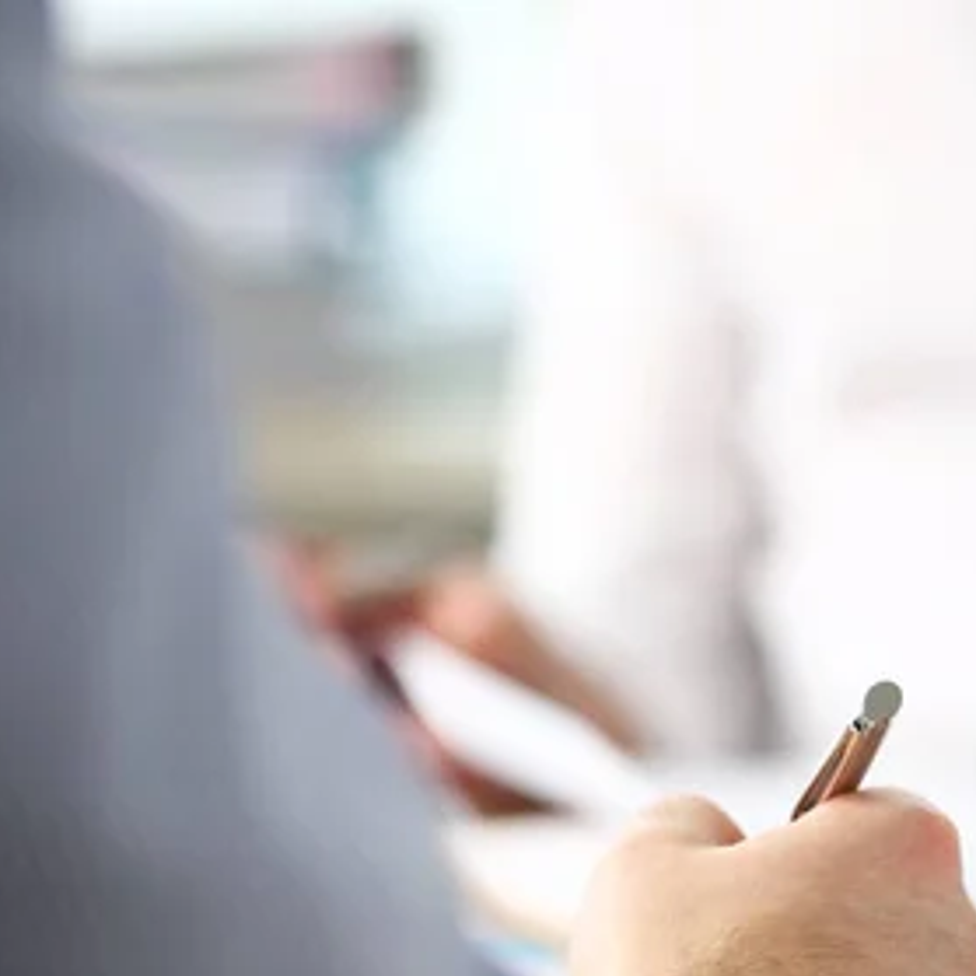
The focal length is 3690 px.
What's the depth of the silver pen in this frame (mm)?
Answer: Maybe 818 mm.
